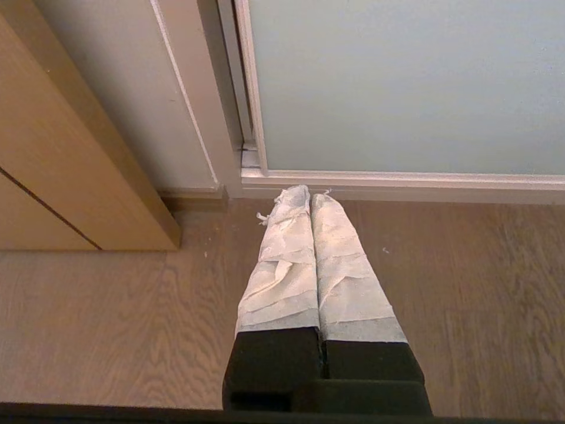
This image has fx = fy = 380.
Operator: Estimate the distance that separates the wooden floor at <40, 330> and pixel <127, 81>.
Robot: 52.5 cm
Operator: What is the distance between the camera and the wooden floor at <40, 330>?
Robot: 71.3 cm
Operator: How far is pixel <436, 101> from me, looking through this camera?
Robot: 56.9 cm
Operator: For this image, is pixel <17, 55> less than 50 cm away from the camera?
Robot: yes
